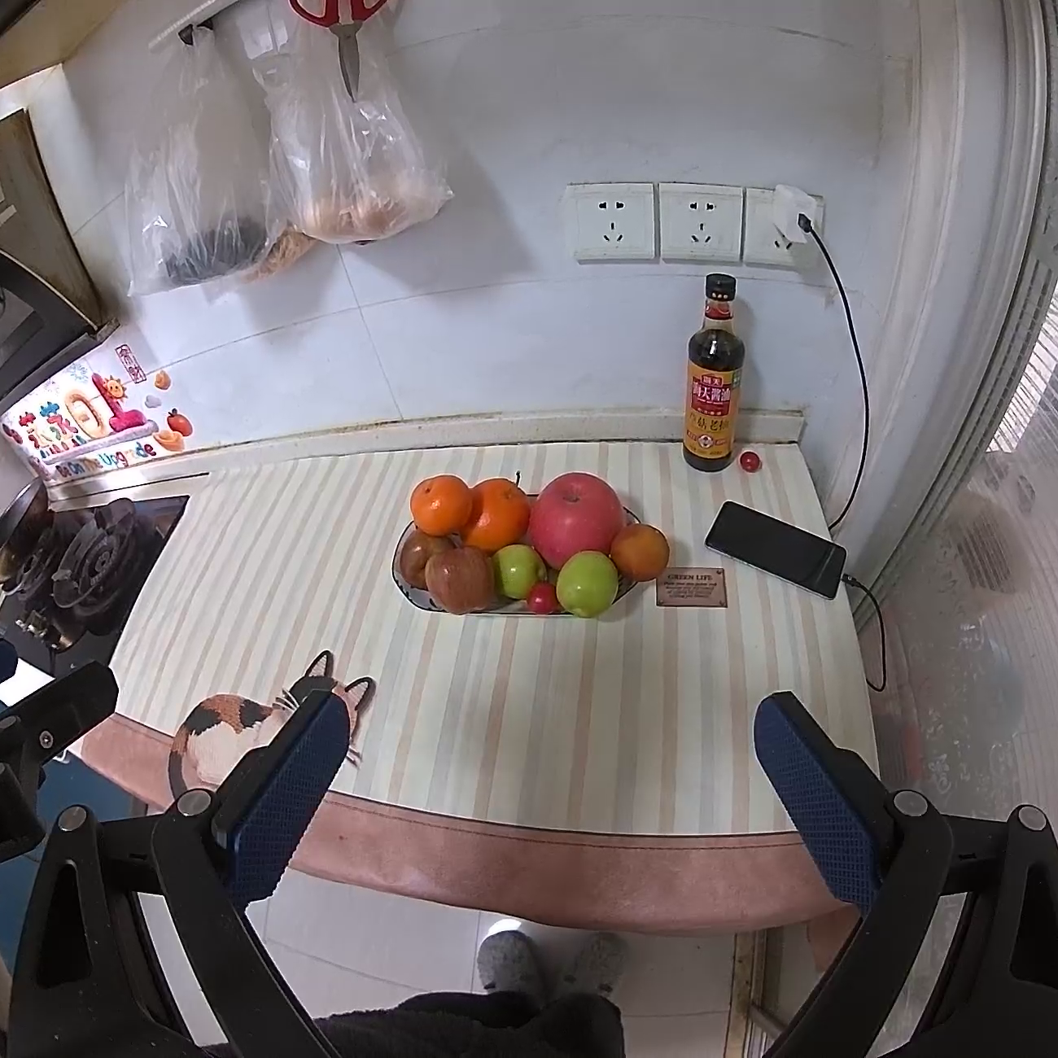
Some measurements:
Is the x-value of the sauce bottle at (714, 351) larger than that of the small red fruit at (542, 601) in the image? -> Yes.
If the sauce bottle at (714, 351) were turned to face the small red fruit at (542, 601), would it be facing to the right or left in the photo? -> Left.
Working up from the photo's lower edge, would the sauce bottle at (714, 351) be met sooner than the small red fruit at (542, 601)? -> No.
